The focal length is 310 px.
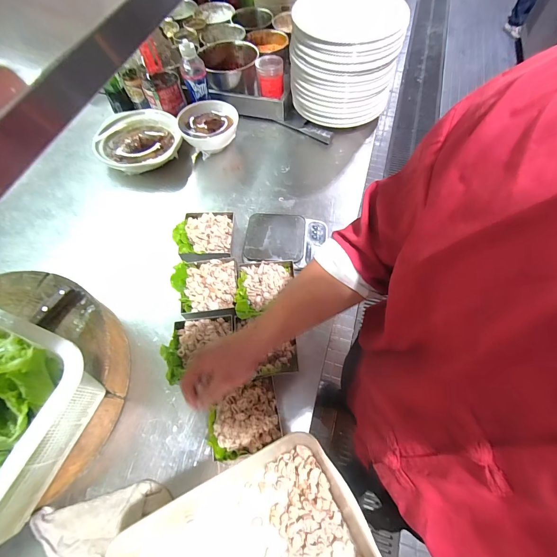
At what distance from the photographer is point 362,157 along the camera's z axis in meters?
0.900

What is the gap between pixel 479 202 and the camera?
22.0 cm

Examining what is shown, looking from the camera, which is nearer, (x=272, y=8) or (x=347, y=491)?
(x=347, y=491)

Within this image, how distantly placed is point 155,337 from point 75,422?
0.759 ft

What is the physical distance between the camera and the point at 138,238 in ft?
2.921

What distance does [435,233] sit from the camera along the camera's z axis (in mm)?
259

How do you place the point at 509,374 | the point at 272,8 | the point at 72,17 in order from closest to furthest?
the point at 509,374 → the point at 72,17 → the point at 272,8

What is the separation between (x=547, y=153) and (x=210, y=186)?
2.707 feet

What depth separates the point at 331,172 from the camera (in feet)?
2.926

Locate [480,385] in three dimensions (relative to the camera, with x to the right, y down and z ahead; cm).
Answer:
(14.7, 7.8, 22.3)

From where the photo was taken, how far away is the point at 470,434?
242mm

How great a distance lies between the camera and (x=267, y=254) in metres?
0.710

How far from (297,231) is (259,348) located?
0.401m

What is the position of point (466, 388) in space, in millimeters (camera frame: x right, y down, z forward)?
(144, 84, 234)

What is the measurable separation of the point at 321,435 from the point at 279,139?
112.3cm

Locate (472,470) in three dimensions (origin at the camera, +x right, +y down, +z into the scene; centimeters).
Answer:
(15.3, 15.1, 24.1)

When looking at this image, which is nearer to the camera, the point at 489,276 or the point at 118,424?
the point at 489,276

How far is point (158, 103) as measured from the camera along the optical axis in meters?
0.954

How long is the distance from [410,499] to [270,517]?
0.235 meters

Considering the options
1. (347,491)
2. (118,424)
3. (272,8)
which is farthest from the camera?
(272,8)

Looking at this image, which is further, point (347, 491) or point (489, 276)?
point (347, 491)

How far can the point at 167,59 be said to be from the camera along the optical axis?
940 mm

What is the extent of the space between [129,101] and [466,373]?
120.0 cm
